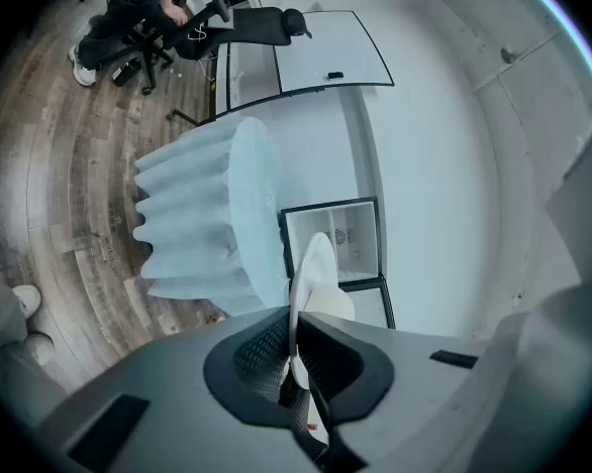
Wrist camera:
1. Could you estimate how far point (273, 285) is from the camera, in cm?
53.6
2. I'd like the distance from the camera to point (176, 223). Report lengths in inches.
13.5
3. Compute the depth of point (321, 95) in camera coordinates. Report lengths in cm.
103.2
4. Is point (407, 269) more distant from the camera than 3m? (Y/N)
N
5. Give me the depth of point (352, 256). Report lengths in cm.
88.4
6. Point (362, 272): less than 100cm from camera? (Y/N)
Y
